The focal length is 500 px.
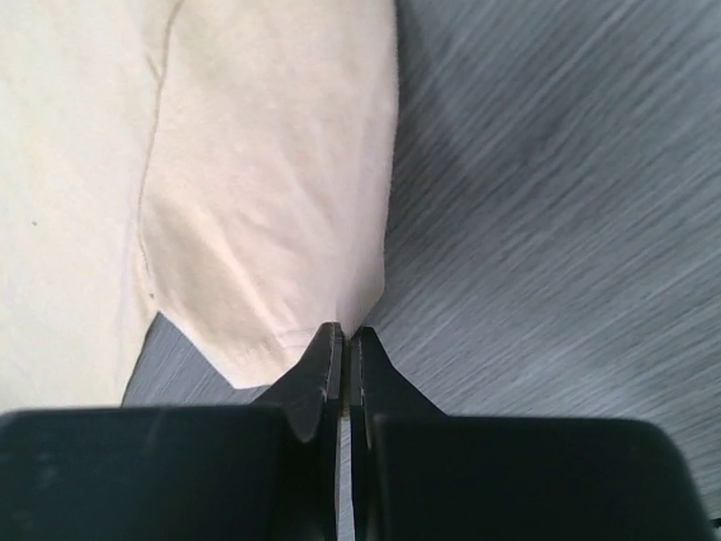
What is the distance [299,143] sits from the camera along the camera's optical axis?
19.0 centimetres

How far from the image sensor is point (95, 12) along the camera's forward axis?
20.9cm

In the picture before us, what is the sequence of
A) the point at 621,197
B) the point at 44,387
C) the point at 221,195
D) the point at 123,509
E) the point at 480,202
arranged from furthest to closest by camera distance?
1. the point at 44,387
2. the point at 221,195
3. the point at 480,202
4. the point at 621,197
5. the point at 123,509

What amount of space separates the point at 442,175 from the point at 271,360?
13.4cm

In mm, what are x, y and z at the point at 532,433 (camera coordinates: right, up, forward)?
(12, -11, 34)

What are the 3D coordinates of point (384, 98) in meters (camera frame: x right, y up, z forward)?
(0.008, 0.058, 0.166)

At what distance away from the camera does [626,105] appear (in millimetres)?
139

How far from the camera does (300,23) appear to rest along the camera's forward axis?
16.9 cm

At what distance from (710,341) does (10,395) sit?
20.64 inches

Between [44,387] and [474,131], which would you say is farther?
[44,387]

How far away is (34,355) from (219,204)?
26.8 centimetres

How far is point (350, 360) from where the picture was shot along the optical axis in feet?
0.374

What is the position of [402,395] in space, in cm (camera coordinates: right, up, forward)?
(0.8, -2.3, 9.0)

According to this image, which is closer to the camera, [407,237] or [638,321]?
[638,321]

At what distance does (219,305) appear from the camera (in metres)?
0.250

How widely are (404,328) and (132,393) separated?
22.6cm

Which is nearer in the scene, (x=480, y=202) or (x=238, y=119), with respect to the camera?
(x=480, y=202)

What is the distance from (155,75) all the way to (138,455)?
21.1cm

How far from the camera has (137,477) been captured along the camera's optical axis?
3.2 centimetres

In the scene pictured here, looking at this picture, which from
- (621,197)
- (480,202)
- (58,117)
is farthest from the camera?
(58,117)

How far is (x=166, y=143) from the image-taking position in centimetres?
22.1

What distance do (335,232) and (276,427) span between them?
16.3 centimetres

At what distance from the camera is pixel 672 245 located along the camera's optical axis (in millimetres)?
148
